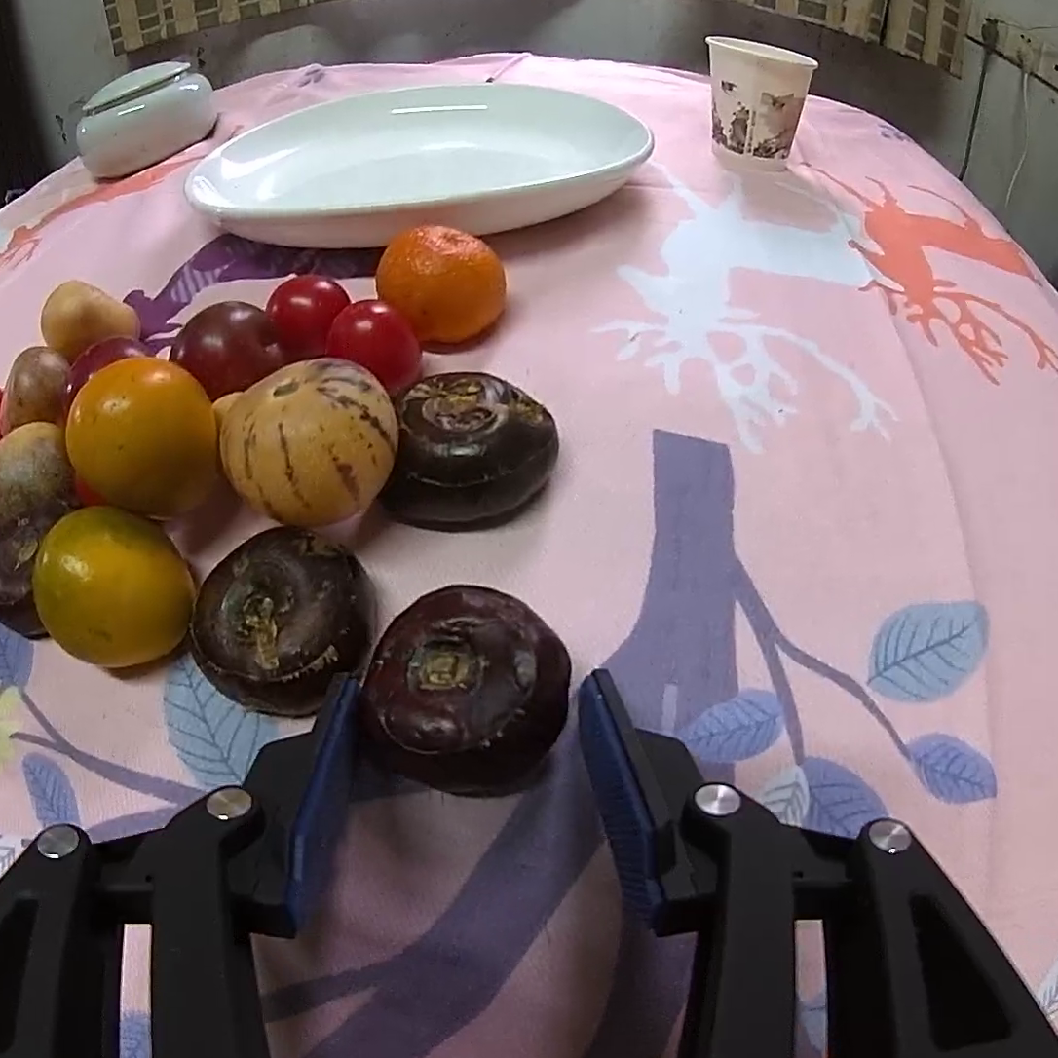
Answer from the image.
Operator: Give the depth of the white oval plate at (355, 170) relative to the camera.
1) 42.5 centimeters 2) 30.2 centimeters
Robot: 2
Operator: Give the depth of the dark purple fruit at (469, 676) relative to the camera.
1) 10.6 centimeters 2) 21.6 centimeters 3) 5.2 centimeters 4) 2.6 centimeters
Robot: 1
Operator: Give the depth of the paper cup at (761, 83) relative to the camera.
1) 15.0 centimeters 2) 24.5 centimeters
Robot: 2
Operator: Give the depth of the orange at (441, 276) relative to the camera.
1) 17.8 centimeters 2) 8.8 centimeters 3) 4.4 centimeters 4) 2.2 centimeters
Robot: 1
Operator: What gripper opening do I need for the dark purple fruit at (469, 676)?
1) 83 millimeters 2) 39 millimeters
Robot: 2
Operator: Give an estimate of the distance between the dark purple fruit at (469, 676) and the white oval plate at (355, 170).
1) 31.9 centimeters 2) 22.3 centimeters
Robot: 1
